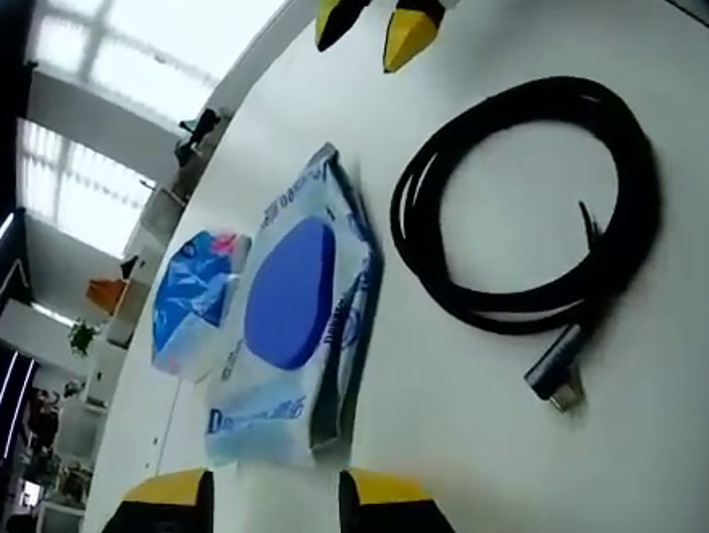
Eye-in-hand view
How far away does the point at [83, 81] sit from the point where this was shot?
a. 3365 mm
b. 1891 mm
b
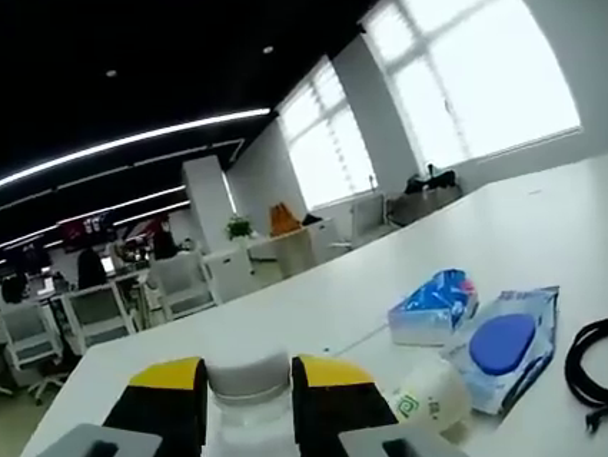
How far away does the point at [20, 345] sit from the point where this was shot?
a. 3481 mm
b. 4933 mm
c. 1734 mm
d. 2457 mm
c
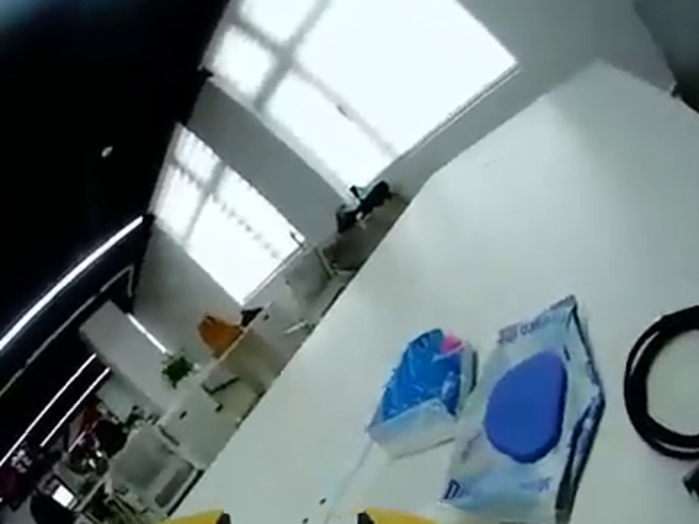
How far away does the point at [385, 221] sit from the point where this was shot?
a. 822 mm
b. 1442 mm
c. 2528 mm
c
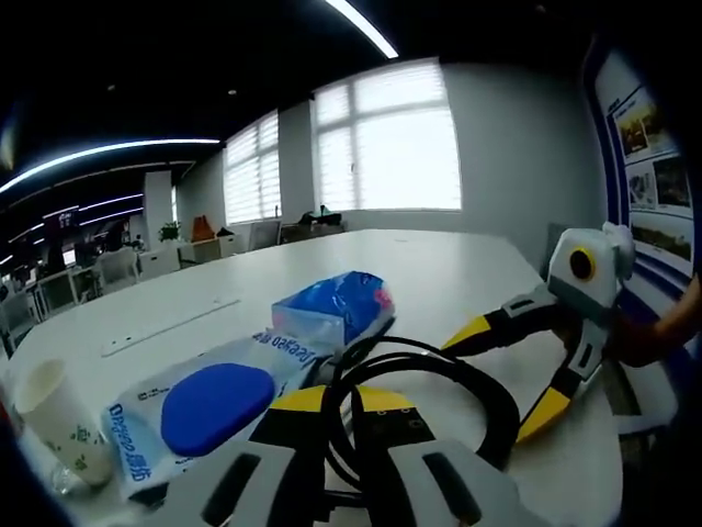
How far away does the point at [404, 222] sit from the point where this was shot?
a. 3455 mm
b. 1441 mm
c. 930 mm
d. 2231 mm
d
